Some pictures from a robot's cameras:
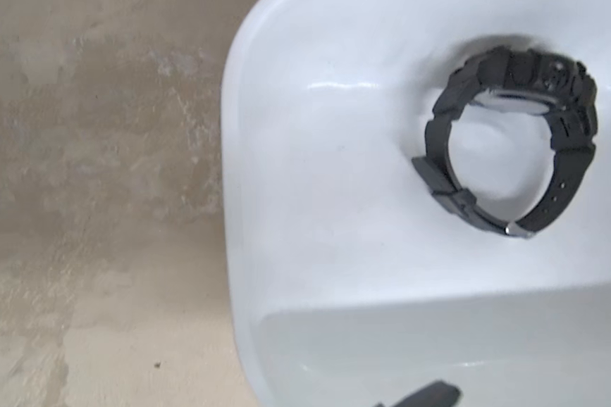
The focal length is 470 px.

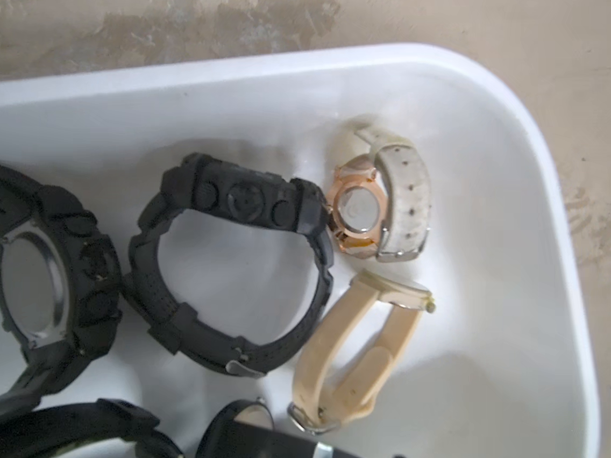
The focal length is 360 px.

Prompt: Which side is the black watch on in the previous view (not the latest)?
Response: Right

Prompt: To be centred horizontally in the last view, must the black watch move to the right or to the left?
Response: Right

